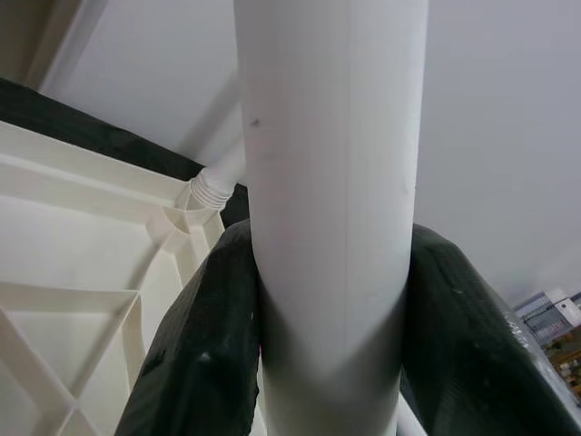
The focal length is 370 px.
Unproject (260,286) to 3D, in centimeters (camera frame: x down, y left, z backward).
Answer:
(1.3, 0.7, -7.0)

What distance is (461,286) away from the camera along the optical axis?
0.060 m

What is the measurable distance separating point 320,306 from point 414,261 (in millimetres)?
20

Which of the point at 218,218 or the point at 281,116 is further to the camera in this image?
the point at 218,218

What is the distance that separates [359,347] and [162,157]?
50.6 cm

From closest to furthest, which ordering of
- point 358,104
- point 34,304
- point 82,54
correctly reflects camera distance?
1. point 358,104
2. point 34,304
3. point 82,54

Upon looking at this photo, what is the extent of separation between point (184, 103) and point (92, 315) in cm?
28.7

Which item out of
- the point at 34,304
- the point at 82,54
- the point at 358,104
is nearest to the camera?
the point at 358,104

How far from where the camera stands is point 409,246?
0.069m

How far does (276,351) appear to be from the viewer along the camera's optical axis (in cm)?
7.1

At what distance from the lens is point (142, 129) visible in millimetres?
497

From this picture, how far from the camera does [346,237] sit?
0.062 meters

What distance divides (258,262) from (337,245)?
0.017 meters

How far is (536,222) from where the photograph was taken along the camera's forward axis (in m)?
0.830

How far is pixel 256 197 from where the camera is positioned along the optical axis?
6.7 cm

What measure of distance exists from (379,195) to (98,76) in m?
0.507

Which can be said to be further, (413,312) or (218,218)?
(218,218)

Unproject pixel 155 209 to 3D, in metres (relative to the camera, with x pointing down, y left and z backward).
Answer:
(-0.009, 0.157, -0.410)

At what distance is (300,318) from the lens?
0.066 metres

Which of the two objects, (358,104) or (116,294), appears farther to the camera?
(116,294)

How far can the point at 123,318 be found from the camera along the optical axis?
323 millimetres

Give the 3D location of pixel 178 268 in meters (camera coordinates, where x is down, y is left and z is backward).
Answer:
(0.055, 0.128, -0.399)

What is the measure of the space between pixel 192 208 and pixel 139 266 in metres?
0.117
